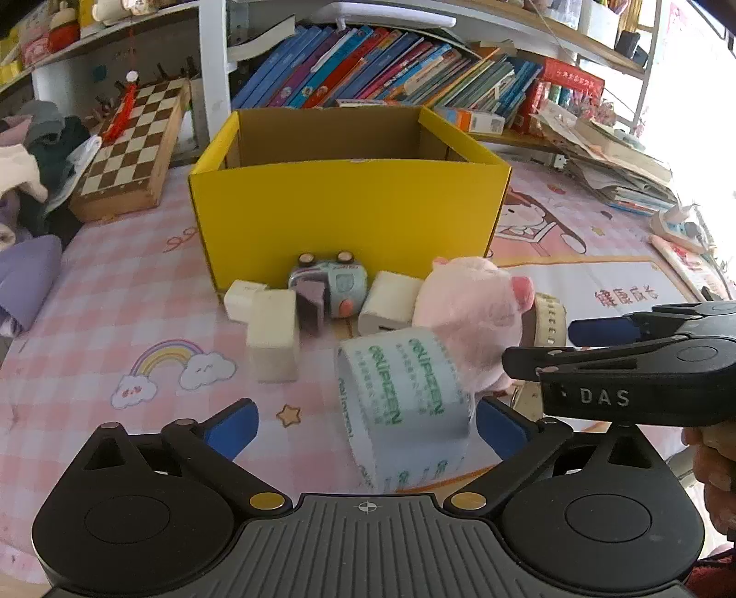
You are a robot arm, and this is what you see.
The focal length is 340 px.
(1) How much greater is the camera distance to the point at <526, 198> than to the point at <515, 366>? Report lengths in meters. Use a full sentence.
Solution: With the point at <515, 366> set to zero depth, the point at <526, 198> sits at 0.327 m.
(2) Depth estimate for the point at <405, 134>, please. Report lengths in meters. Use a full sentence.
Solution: The point at <405, 134> is at a depth of 0.396 m.
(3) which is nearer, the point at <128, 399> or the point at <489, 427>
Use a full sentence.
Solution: Of the point at <489, 427> and the point at <128, 399>, the one nearer the lens is the point at <489, 427>.
